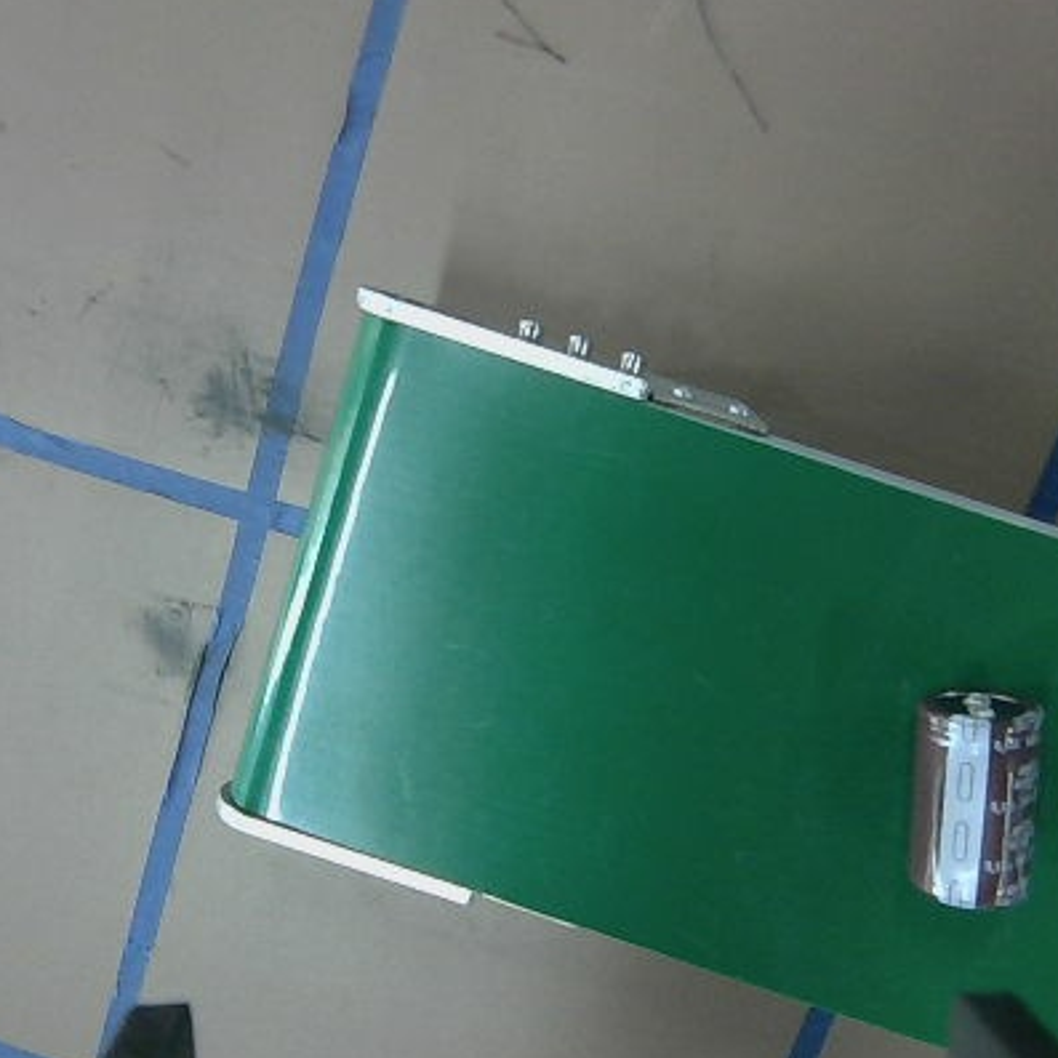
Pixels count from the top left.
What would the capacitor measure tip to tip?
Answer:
Estimated 2.3 inches.
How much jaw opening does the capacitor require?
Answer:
I'd put it at 1.2 inches.
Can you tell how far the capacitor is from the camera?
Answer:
It's roughly 12.6 inches from the lens.
